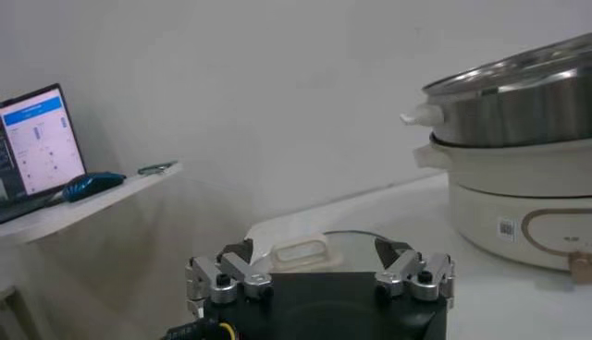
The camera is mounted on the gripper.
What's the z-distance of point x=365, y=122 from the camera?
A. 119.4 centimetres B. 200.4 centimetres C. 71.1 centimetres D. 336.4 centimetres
C.
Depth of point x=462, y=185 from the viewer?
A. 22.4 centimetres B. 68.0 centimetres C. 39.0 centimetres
C.
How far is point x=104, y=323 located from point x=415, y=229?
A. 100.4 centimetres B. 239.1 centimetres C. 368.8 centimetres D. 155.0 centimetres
A.
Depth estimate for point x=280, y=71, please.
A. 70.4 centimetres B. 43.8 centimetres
A.
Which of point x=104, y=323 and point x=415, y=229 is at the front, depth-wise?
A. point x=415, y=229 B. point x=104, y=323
A.
